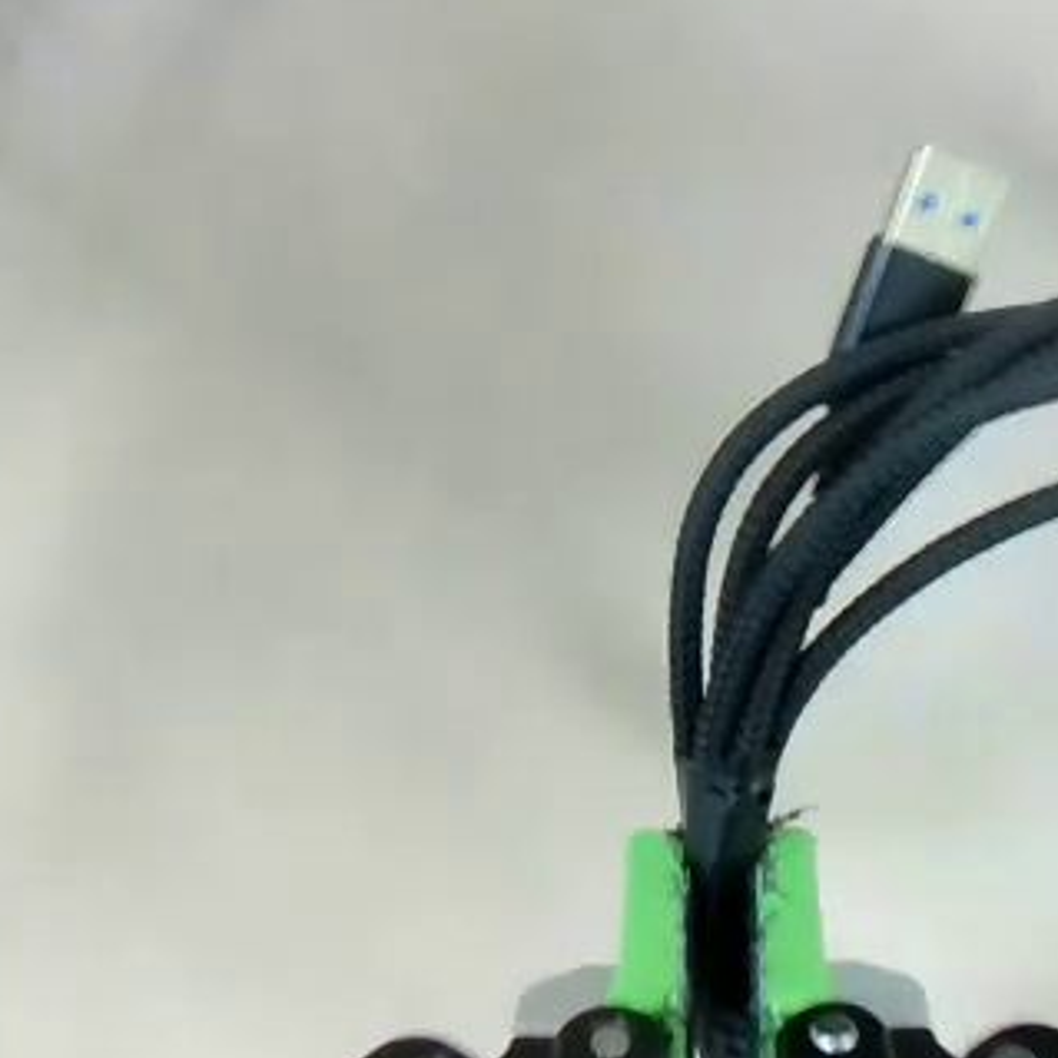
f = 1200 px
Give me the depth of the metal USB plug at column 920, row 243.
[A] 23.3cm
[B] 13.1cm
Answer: [B] 13.1cm
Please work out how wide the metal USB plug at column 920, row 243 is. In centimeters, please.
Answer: 1.2cm.
